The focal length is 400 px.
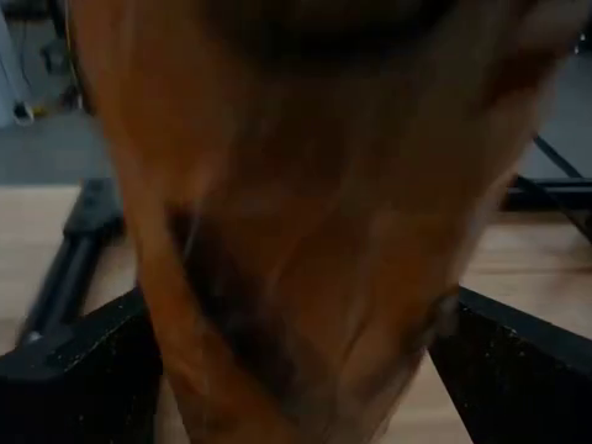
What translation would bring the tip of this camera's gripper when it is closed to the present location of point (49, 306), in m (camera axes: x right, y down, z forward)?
(-0.142, 0.028, 0.106)

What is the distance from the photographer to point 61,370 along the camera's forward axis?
0.182 feet

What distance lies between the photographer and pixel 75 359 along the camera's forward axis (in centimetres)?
5.9

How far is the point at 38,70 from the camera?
91.74 inches

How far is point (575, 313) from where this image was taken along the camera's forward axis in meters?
0.26

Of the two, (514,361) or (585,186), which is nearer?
(514,361)

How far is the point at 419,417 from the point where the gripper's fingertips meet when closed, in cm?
13.9

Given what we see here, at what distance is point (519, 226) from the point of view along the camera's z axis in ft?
1.06

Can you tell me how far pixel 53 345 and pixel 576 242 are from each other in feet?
1.16

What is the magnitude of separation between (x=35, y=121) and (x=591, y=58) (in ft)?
12.45

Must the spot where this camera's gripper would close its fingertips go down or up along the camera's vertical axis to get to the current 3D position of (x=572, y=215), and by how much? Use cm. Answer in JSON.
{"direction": "up", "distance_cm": 2.5}

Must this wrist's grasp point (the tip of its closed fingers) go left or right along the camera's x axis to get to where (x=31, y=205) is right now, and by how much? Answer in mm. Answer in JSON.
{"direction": "left", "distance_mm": 203}

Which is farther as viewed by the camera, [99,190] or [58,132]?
[58,132]

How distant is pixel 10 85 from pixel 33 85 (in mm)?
331

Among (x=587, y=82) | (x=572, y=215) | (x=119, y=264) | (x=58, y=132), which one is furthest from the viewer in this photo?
(x=587, y=82)

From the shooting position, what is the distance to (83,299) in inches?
9.05

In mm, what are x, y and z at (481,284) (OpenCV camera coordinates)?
(123, 42, 275)

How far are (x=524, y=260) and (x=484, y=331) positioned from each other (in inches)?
9.75

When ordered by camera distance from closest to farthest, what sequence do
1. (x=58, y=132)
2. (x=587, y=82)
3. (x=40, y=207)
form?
(x=40, y=207) → (x=58, y=132) → (x=587, y=82)

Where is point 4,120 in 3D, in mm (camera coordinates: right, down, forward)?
(-1454, -509, 1869)

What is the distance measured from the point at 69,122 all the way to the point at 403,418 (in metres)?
2.20

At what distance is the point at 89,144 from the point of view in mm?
1802

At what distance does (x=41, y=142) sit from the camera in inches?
70.45

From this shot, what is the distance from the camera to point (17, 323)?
0.21 m

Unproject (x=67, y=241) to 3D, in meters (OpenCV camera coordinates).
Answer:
(-0.152, 0.013, 0.253)

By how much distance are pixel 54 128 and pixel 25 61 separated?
3.121ft

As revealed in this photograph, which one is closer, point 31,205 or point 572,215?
point 31,205
